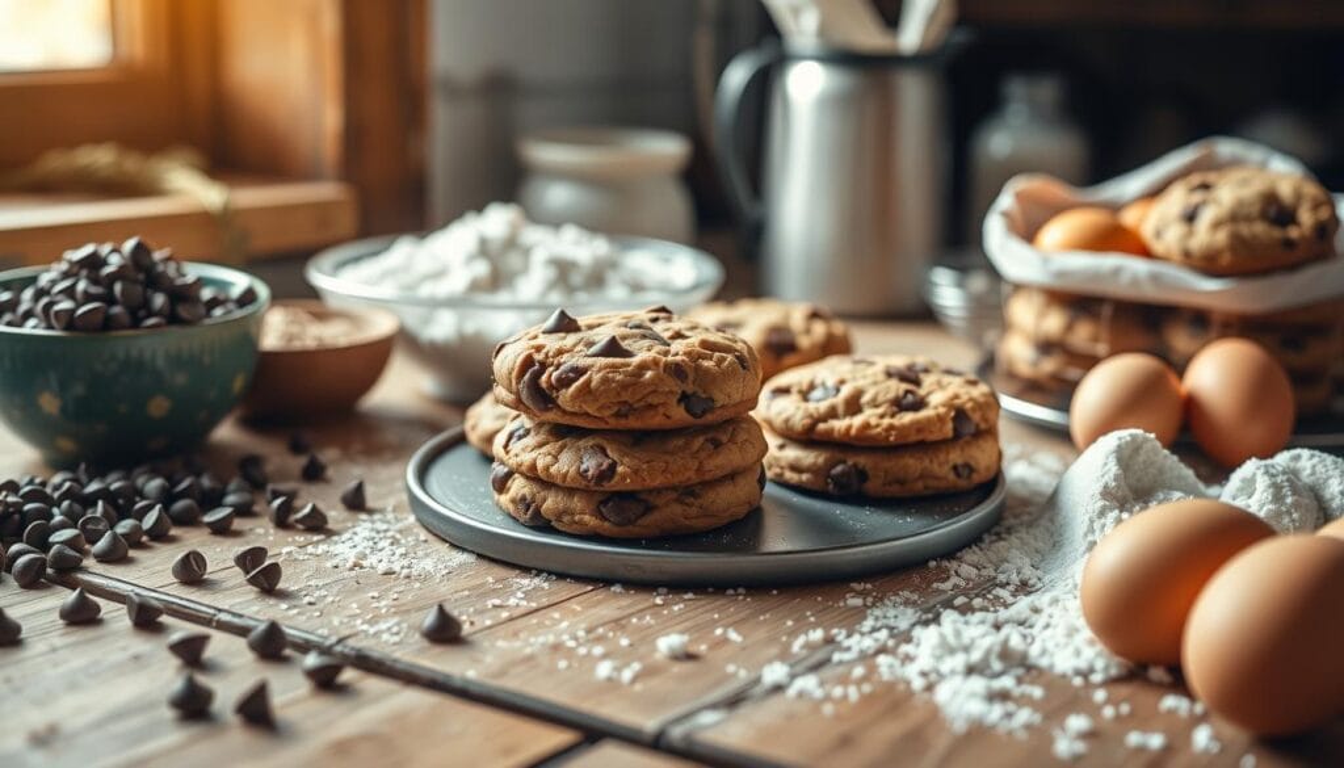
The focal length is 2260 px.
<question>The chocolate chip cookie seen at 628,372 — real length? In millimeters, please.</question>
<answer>around 84mm</answer>
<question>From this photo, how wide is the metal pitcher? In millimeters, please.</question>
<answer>around 107mm</answer>
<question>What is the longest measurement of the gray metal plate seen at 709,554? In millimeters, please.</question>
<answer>around 179mm</answer>
